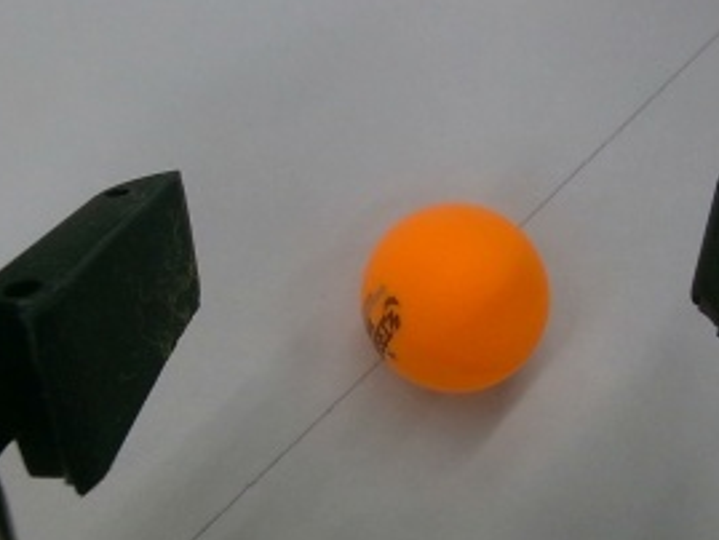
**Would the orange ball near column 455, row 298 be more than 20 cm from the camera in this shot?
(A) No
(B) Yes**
A

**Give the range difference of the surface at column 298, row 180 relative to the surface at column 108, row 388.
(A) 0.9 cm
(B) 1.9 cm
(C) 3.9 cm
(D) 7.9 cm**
D

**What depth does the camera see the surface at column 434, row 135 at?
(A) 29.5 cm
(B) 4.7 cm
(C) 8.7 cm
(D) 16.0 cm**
D

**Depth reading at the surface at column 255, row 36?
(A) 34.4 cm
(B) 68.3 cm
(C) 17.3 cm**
C

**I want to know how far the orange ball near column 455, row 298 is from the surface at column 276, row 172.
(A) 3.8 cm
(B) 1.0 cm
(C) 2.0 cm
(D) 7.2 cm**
D

